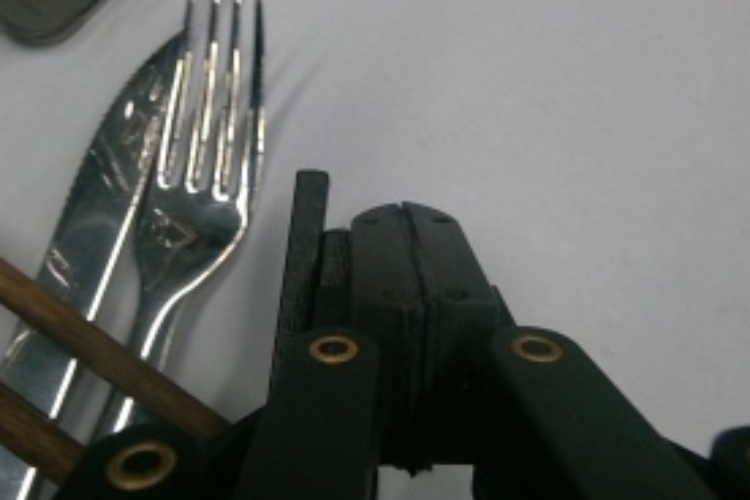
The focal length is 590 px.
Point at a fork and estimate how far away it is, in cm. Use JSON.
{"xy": [207, 169], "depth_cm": 13.2}
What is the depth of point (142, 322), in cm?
11.4
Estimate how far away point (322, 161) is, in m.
0.135
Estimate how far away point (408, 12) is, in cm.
15.6
